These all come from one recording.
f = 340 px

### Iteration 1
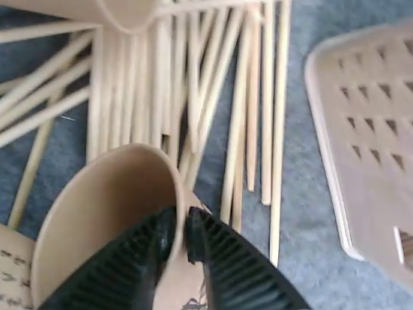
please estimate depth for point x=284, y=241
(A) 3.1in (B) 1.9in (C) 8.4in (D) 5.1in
C
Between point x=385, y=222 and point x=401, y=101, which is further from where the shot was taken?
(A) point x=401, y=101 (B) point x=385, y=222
B
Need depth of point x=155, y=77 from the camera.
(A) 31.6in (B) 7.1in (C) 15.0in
B

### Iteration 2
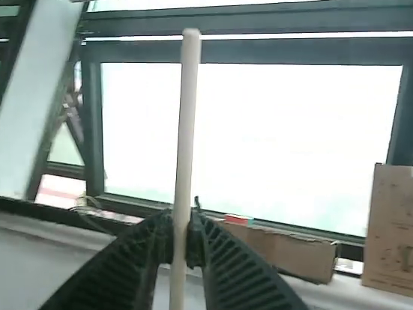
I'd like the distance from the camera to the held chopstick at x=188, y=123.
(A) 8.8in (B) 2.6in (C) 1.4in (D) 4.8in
D
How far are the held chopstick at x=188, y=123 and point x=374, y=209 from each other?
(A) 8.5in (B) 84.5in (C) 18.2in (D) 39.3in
C
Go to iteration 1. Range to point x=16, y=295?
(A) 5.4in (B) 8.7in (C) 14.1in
A
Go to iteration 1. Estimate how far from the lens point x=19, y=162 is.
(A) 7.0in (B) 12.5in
A
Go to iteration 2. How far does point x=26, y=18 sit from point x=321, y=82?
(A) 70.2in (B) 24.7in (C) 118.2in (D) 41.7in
B
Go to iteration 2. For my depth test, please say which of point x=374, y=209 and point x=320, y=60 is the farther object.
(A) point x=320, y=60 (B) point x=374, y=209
A
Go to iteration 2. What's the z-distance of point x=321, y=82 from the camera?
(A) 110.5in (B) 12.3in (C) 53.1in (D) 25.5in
D
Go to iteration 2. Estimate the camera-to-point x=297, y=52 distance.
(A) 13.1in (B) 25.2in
B
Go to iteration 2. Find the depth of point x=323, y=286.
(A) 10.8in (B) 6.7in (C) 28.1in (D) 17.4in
D
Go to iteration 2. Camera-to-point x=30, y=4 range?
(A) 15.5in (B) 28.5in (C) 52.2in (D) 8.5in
B
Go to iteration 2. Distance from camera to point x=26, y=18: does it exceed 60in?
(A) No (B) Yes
A
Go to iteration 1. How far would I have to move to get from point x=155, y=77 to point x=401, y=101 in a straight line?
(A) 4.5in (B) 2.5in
A
